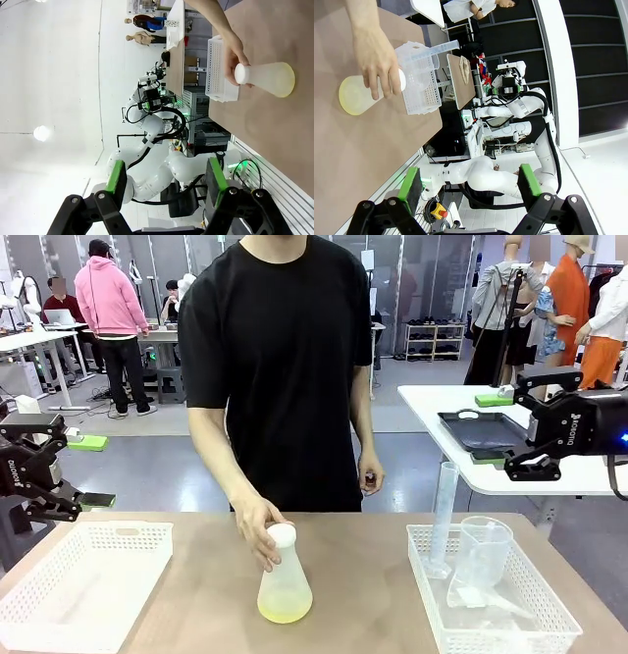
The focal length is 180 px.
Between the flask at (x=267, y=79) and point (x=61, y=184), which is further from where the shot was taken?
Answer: Farther: point (x=61, y=184)
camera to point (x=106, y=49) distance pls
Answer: I'd estimate 400 cm.
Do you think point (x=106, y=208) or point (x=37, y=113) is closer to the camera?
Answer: Point (x=106, y=208) is nearer the lens.
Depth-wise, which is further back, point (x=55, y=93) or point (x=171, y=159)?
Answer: It's point (x=55, y=93).
